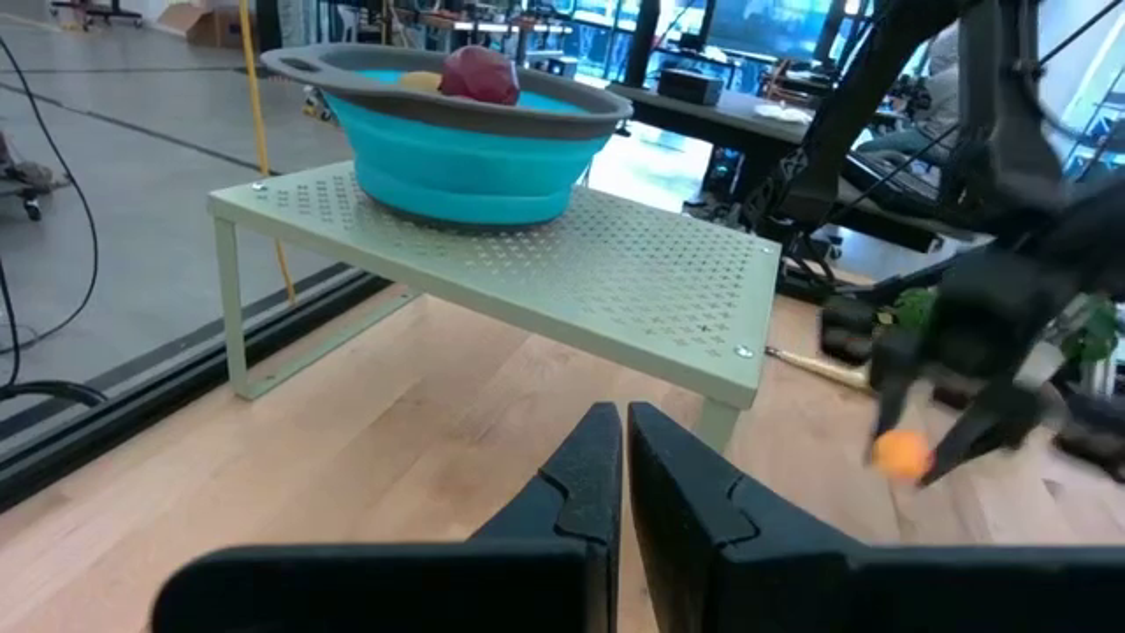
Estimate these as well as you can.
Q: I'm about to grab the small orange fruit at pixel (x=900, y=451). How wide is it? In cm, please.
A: 3.2 centimeters.
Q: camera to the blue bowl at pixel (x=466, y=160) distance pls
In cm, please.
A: 29.6 centimeters.
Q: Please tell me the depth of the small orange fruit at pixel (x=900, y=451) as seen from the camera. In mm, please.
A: 336 millimeters.
